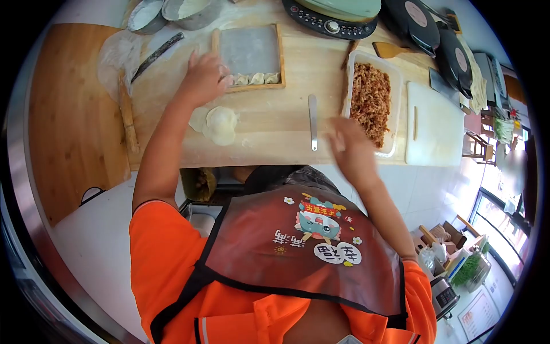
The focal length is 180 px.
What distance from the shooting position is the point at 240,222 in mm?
222

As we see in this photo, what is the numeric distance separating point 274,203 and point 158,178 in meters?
0.225

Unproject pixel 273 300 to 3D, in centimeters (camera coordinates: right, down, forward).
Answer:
(0.6, 11.4, 13.8)

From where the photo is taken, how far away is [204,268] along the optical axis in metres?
0.159

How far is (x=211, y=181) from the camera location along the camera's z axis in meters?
1.066

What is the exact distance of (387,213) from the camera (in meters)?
0.269

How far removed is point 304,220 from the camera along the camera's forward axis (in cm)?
26.0

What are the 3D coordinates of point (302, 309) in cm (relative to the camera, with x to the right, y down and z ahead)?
(3.4, 12.8, 13.7)

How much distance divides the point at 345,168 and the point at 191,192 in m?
1.054

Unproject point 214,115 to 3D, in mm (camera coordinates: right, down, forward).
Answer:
(-148, -181, 450)

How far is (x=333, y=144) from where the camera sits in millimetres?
313

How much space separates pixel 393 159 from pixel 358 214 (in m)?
0.324

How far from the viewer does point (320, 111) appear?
440 mm

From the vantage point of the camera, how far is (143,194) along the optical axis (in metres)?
0.282

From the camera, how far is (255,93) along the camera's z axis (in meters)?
0.431

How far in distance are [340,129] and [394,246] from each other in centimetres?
25.7
